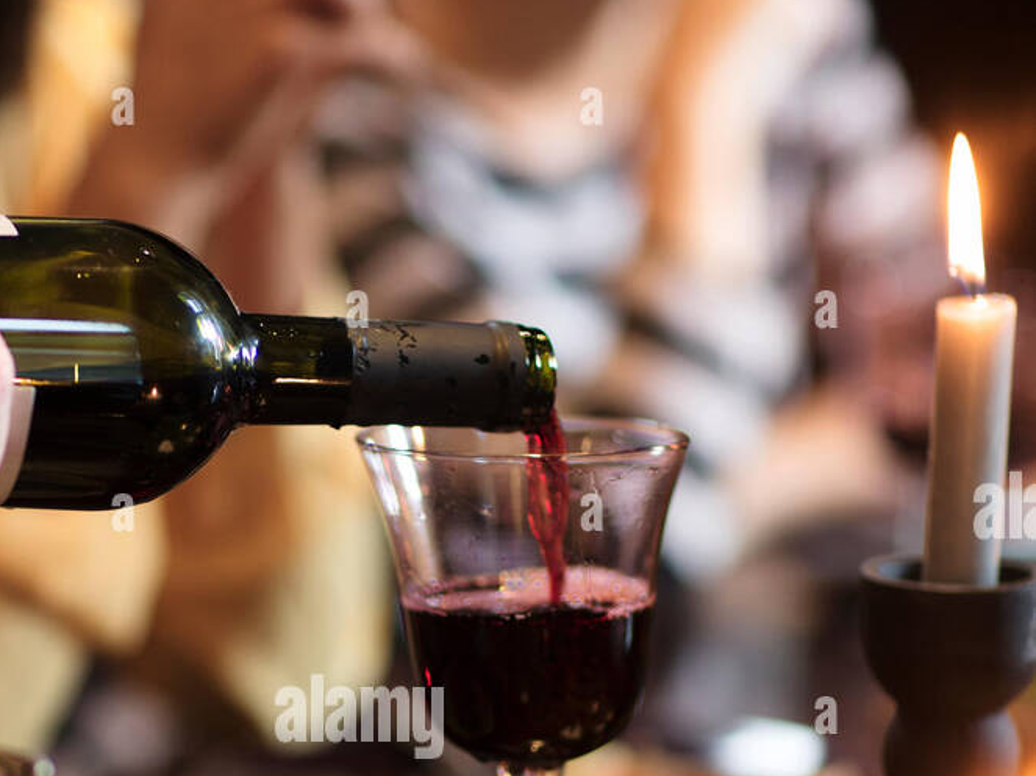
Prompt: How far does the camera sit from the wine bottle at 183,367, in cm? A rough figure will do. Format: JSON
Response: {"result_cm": 92}

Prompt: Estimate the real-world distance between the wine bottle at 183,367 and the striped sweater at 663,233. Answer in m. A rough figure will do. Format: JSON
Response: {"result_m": 1.23}

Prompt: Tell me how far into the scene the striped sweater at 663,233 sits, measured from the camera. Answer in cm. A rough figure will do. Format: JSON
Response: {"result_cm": 211}

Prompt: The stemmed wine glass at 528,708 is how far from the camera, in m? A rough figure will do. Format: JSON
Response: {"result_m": 0.94}

